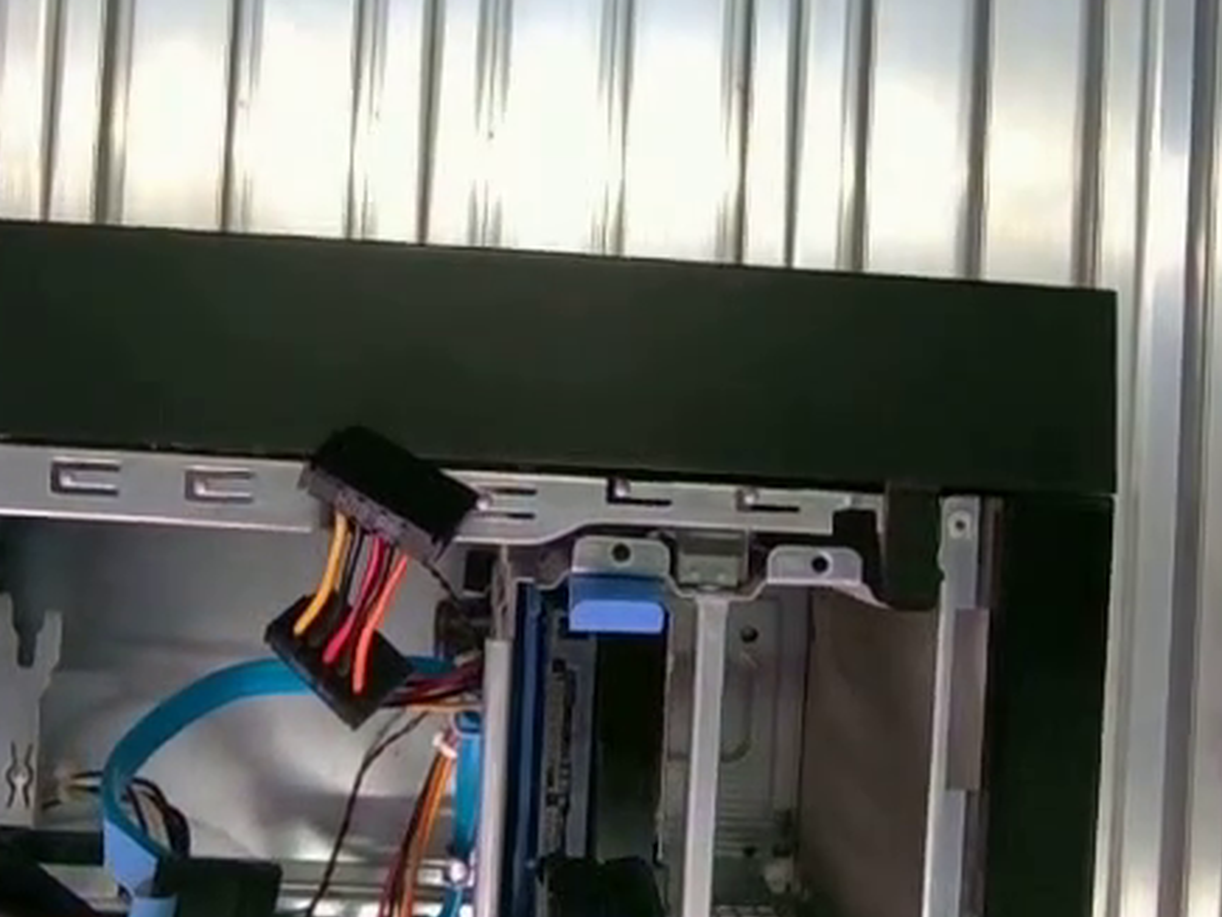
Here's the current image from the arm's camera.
The span of the power connector along its longest direction is 2.5 cm.
